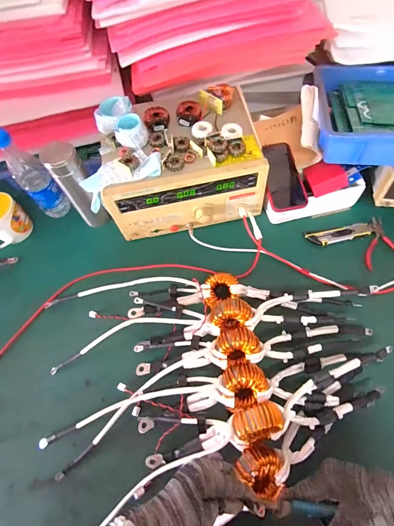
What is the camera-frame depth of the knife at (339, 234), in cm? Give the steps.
Opposite edges: (307, 240), (374, 228)
Actual span across the view ~ 15.1 cm
Span in pixels = sqrt((374 - 307)**2 + (240 - 228)**2) = 68 px
Focal length ~ 290 px
Depth = focal length * actual span / span in pixels = 290 * 15.1 / 68 = 64.4 cm
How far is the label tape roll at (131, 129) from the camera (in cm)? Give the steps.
Opposite edges: (131, 112), (131, 148)
Actual span across the view ~ 6.9 cm
Span in pixels = 148 - 112 = 36 px
Depth = focal length * actual span / span in pixels = 290 * 6.9 / 36 = 55.6 cm
